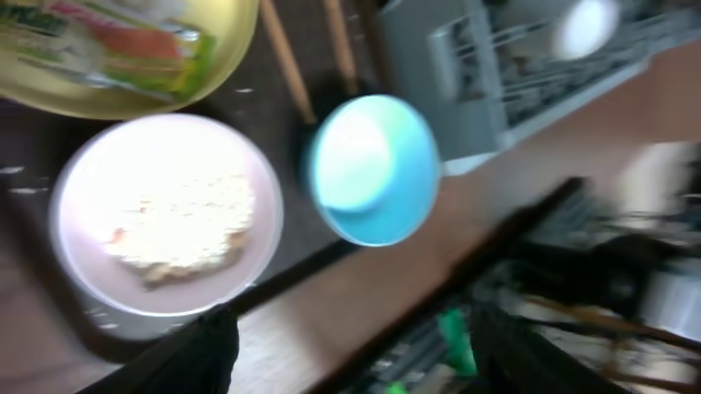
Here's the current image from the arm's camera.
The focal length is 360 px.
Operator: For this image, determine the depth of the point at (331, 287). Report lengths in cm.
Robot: Around 31.9 cm.
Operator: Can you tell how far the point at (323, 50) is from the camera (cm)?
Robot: I'd say 29.8 cm.
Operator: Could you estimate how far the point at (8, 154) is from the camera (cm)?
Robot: That's 19.9 cm.
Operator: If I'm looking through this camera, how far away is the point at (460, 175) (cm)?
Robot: Estimated at 40.2 cm.
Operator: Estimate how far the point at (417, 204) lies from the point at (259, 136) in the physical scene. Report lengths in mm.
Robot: It comes to 147 mm.
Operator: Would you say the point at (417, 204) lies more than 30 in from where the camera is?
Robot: nope
